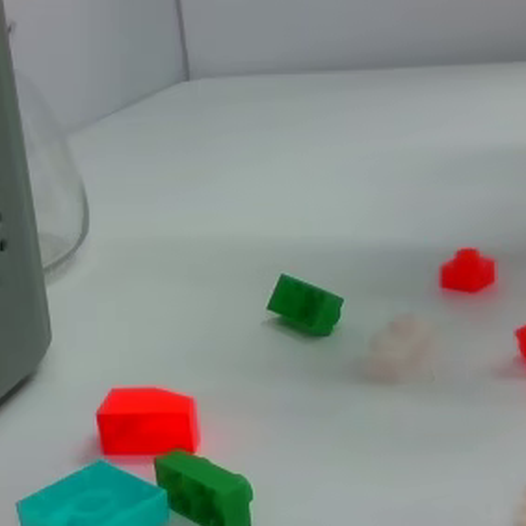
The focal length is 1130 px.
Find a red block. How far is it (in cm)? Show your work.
Pixel: (142, 419)
Edge pixels: (97, 421), (196, 421)
Size in the image = 196 - 97 = 99 px
Real size ~ 3.3 cm
Depth = focal length * real size / size in the image = 1130 * 3.3 / 99 = 37.7 cm
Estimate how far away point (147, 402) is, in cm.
37.3
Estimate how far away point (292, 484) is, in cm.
34.3
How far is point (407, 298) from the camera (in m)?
0.464
